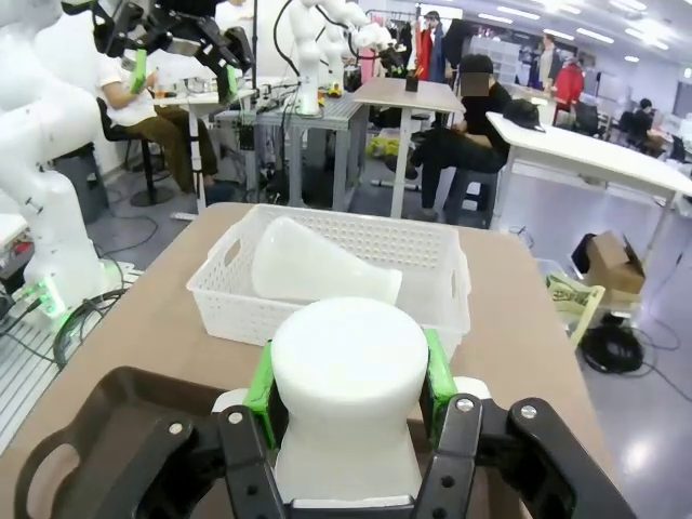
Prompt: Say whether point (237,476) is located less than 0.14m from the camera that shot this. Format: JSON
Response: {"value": true}

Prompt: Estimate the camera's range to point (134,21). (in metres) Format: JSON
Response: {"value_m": 0.269}

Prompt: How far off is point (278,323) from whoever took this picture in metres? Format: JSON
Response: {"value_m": 0.384}

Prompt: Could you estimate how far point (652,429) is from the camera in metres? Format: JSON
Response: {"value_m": 1.224}

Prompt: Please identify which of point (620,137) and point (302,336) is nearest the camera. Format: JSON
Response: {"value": "point (302,336)"}

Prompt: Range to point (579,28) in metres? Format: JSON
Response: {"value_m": 4.076}

